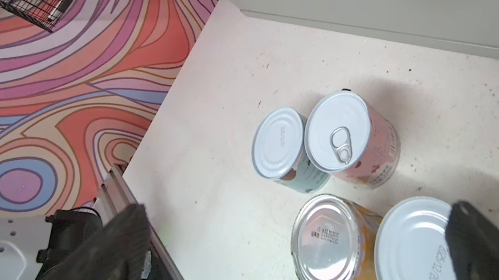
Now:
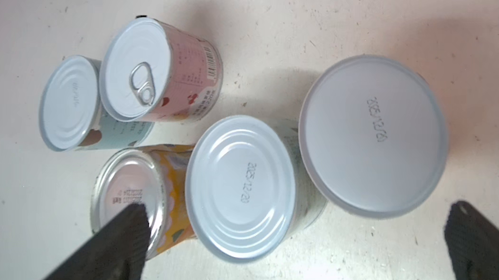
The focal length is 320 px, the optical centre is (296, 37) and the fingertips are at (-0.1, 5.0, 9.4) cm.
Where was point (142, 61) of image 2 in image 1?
[343, 126]
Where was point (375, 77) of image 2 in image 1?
out of view
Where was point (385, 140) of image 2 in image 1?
out of view
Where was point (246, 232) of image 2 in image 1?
out of view
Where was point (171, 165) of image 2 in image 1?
[363, 222]
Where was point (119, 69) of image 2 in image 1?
[321, 127]
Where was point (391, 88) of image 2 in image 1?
out of view
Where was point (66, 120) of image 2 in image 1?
[272, 154]
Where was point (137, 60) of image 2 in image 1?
[339, 124]
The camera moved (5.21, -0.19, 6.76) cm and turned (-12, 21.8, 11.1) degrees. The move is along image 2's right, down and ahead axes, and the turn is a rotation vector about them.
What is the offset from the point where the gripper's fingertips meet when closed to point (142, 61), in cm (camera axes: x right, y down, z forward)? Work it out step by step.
Same point in image 1: (343, 126)
Lens distortion: small
With the camera's turn undone = (343, 126) rotated by (12, -21.8, -11.1) degrees = (230, 58)
Parallax in x = 230 − 142 = 88 px
Pixels from centre = 230 − 296 = -66 px
Depth = (focal length × move right − pixels from centre × move ahead) / parallax = (320 × 5.21 − (-66) × 6.76) / 88 = (1667.2 − (-446.16)) / 88 = 2113.36 / 88 = 24.0 cm
Right of the camera = (x − centre x) × depth / focal length = (142 − 296) × 24.0 / 320 = -11.6 cm
Down from the camera = (y − centre y) × depth / focal length = (61 − 37) × 24.0 / 320 = 1.8 cm
Offset = (right, down, depth) − fingertips = (-11.6, 1.8, 24.0) − (-0.1, 5.0, 9.4) = (-11.5, -3.2, 14.6) cm
Is that point where the fingertips would close? no
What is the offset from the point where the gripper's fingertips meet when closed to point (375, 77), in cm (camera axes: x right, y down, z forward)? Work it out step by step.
Same point in image 1: out of view, so can't triangulate
Estimated depth ≈ 17.0 cm
Right of the camera = (x − centre x) × depth / focal length = (375 − 296) × 17.0 / 320 = 4.2 cm
Down from the camera = (y − centre y) × depth / focal length = (77 − 37) × 17.0 / 320 = 2.1 cm
Offset = (right, down, depth) − fingertips = (4.2, 2.1, 17.0) − (-0.1, 5.0, 9.4) = (4.3, -2.9, 7.6) cm
Is that point where the fingertips would close? no
